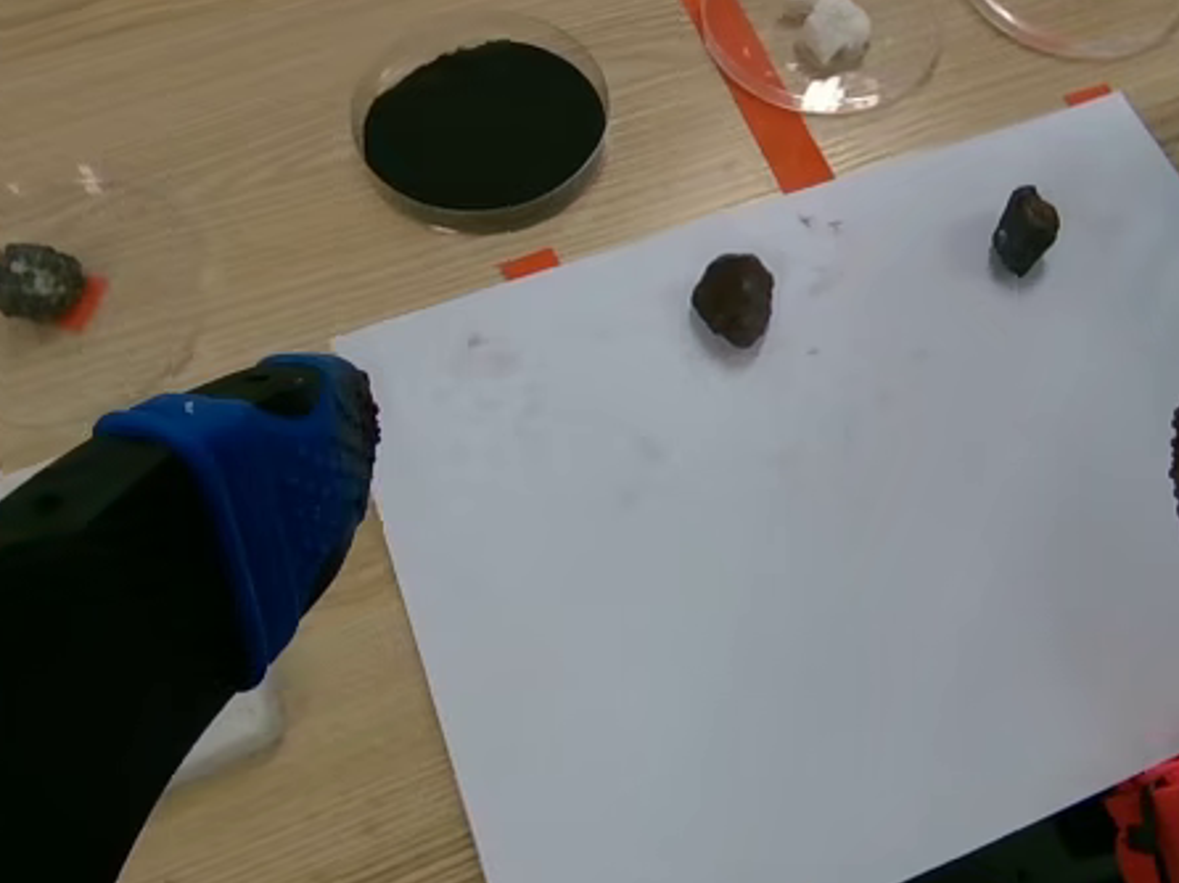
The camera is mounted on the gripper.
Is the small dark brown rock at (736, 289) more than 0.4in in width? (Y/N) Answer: Y
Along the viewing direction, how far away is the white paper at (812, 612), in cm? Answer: It's roughly 30.1cm from the lens.
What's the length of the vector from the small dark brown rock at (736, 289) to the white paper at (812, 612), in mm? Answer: approx 101mm
